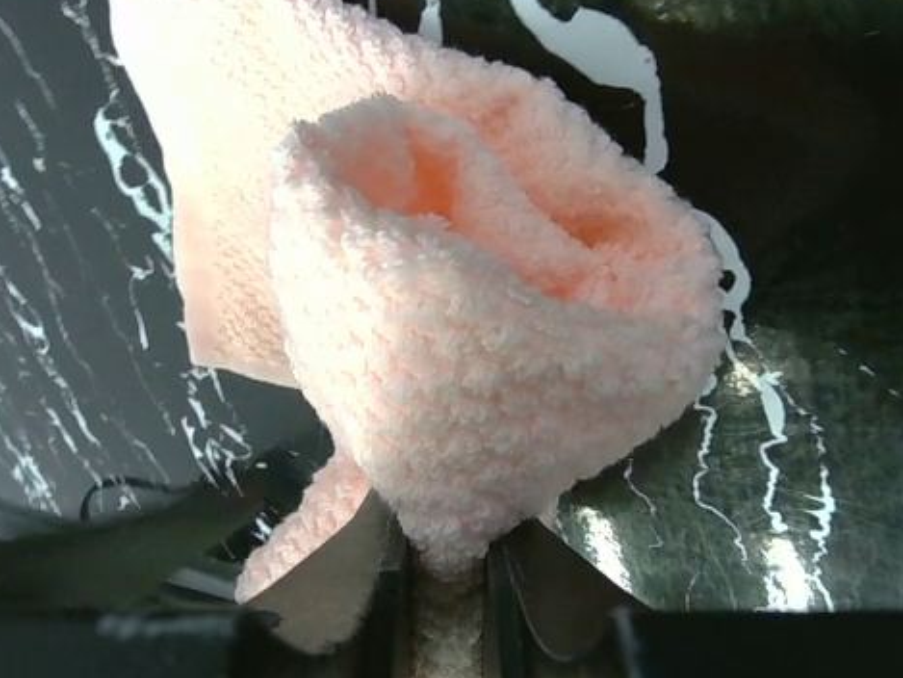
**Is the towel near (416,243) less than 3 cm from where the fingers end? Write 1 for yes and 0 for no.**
0

